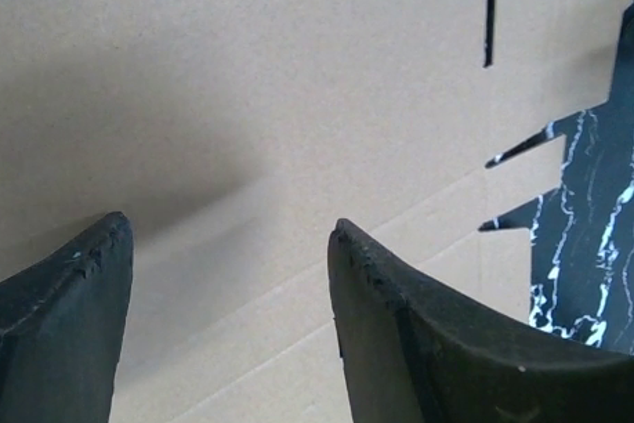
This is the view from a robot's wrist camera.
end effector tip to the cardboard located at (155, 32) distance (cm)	5
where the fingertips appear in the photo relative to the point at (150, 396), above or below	above
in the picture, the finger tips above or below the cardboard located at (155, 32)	below
